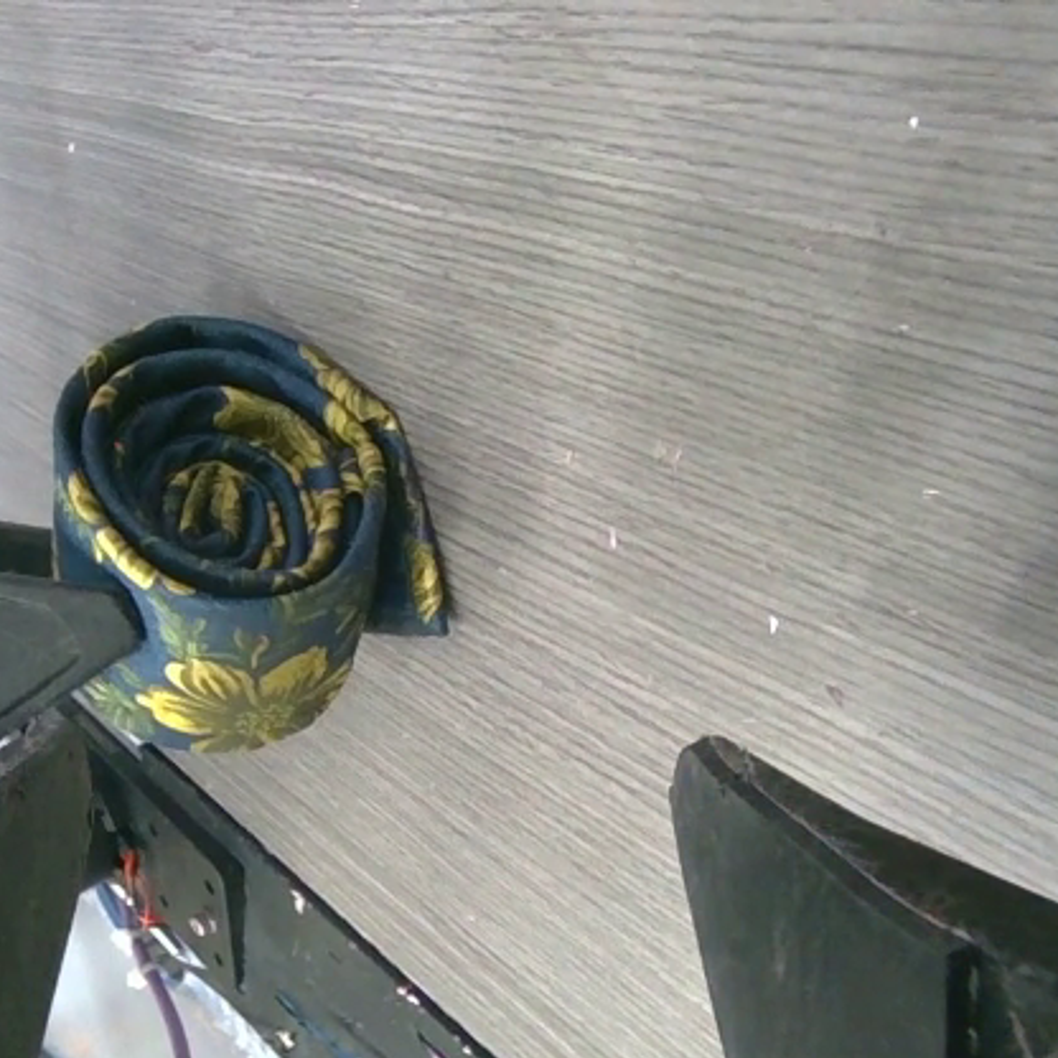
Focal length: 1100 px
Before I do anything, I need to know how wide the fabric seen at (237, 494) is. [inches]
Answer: 3.1
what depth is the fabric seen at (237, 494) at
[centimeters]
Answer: 23.2
